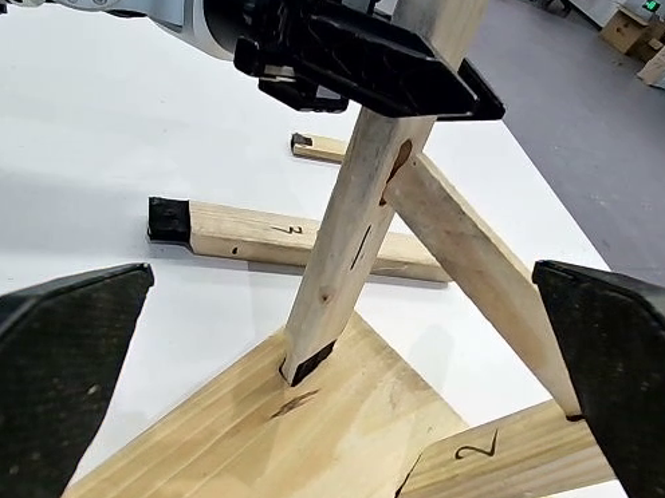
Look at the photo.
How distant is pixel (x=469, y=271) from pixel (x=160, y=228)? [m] 0.198 metres
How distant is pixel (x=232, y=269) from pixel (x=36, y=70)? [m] 0.255 metres
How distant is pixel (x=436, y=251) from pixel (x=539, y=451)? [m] 0.087 metres
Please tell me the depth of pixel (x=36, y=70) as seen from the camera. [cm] 35.0 centimetres
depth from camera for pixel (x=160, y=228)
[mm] 269 millimetres
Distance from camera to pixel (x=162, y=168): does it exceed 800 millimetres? nope
